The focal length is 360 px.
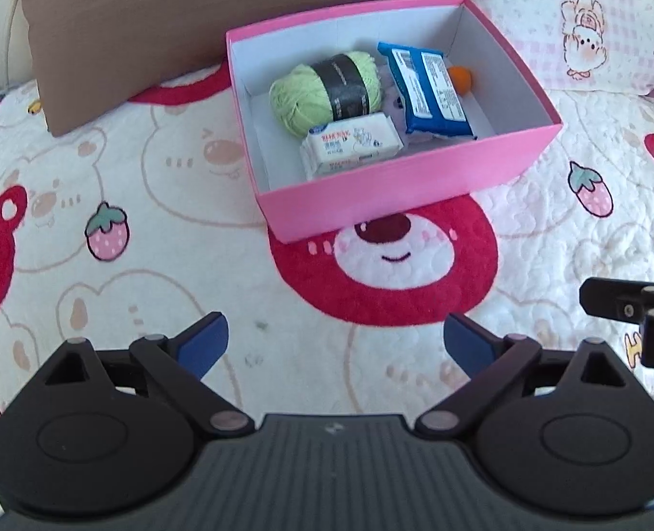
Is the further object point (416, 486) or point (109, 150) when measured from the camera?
point (109, 150)

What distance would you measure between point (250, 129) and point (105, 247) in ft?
0.69

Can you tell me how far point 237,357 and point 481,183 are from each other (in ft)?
0.96

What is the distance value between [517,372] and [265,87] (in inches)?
16.34

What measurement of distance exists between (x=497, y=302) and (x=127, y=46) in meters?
0.52

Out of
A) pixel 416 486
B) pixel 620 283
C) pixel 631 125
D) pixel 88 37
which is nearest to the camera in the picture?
pixel 416 486

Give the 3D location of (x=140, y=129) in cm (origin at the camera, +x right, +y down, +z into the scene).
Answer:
(-24.3, -17.1, 39.5)

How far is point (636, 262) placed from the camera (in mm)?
312

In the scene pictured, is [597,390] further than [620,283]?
No

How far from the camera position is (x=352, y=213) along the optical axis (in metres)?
0.32

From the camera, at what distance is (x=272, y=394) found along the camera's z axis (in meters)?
0.30

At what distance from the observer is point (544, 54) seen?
35.3cm

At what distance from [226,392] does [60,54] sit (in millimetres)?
467

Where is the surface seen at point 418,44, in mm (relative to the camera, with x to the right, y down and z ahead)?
(115, -273, 376)

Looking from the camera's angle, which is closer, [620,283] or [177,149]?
[620,283]

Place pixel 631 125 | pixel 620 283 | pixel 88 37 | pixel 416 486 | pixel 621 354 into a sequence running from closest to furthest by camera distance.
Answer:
pixel 416 486 → pixel 620 283 → pixel 621 354 → pixel 88 37 → pixel 631 125

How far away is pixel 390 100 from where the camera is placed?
0.35 m

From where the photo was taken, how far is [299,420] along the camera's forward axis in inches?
2.49

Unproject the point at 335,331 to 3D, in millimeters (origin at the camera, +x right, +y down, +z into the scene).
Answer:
(7, 59, 317)

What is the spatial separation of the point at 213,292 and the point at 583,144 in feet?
1.58

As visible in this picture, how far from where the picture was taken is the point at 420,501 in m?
0.04

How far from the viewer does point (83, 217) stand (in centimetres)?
36.1

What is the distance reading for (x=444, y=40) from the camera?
375 mm
